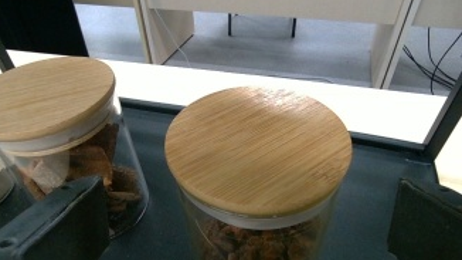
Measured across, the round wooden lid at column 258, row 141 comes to 6.5 centimeters.
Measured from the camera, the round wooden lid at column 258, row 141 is 11.3 centimeters away.
